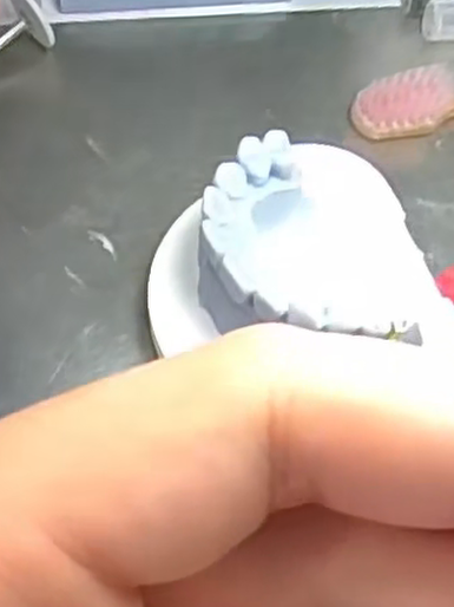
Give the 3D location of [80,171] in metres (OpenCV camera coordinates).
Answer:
(-0.040, -0.035, 0.228)

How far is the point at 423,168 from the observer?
23.8cm

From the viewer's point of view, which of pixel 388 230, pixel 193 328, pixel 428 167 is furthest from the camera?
pixel 428 167

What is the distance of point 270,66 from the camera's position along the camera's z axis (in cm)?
25.4

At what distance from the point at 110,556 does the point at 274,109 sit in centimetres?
19.2

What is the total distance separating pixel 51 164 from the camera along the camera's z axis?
0.229 m

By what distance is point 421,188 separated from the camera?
23.5cm

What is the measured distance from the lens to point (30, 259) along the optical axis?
0.213 m

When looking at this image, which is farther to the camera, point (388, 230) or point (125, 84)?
point (125, 84)

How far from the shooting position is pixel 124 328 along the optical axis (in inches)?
8.04

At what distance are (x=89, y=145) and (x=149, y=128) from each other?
0.058ft

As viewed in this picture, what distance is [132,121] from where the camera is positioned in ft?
0.783

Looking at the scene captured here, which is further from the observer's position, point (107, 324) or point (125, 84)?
point (125, 84)

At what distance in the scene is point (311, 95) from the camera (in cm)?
24.9

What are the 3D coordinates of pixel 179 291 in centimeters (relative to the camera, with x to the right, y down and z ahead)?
(-1.1, -0.3, 19.7)

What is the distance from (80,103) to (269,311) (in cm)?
10.3

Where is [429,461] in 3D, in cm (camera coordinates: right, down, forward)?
(1.8, 1.4, 7.4)

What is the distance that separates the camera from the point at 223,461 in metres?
0.073

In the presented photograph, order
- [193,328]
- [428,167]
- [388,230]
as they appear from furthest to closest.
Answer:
[428,167], [388,230], [193,328]

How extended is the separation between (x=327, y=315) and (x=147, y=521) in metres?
0.108

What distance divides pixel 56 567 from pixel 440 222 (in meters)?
0.181

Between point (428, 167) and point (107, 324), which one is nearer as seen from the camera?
point (107, 324)
